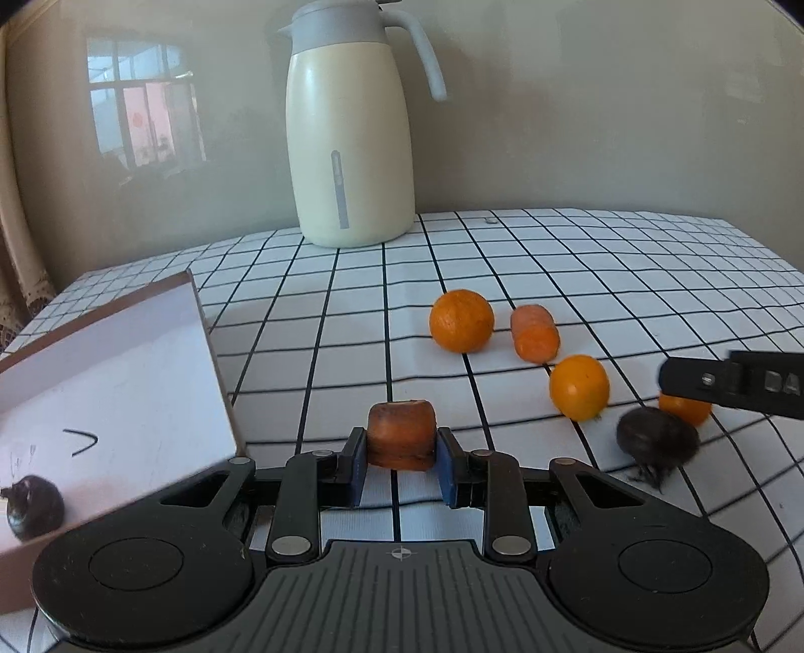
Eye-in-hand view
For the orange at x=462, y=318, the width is 38 mm.
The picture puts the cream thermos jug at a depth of 288 mm.
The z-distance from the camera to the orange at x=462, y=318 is 209 mm.
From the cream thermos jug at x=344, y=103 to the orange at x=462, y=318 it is 238 mm.
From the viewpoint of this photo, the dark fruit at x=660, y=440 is 130 mm away.
